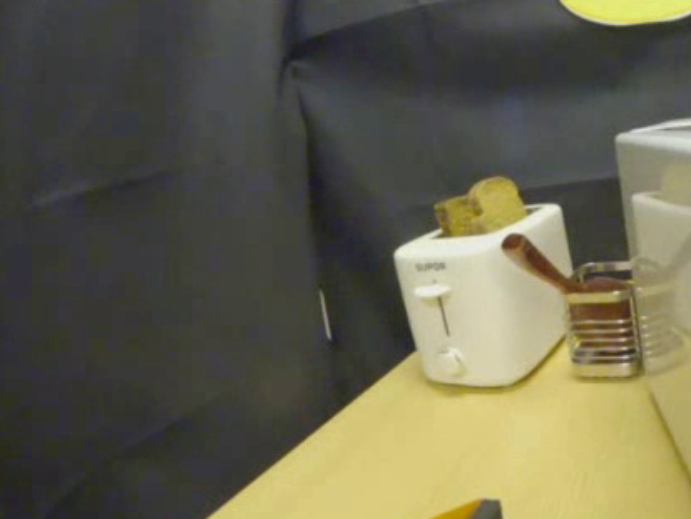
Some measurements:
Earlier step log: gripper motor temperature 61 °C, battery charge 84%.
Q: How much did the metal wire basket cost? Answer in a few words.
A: Can't tell from the photo.
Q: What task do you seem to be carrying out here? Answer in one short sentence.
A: I seem to be making toast.
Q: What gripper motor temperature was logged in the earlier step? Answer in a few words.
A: 61 °C
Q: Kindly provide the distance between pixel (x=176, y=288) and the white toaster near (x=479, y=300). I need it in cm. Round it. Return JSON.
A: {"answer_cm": 52}
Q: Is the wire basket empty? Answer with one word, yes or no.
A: No
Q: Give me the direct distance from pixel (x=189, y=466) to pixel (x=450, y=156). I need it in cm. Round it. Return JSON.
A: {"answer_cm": 73}
